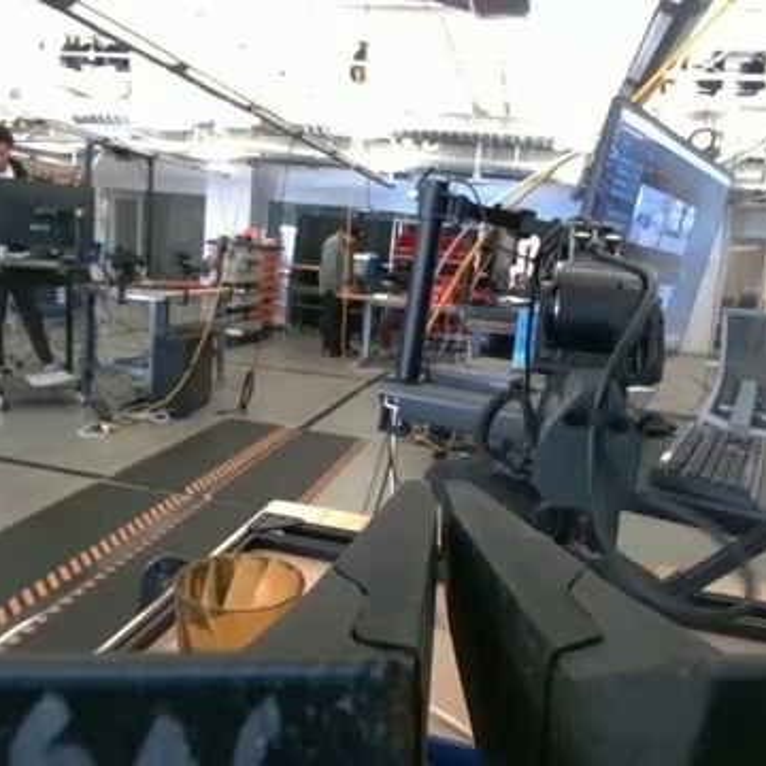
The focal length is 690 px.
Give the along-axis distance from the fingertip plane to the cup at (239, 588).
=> Something like 0.337 metres.
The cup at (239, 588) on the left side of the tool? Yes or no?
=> yes
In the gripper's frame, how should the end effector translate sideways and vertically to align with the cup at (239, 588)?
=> It's 0.114 metres to the left and 0.261 metres down in the gripper's frame.
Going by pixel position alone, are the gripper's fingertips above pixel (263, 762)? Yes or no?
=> Yes.
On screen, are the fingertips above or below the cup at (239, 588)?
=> In the photo, the fingertips are above the cup at (239, 588).
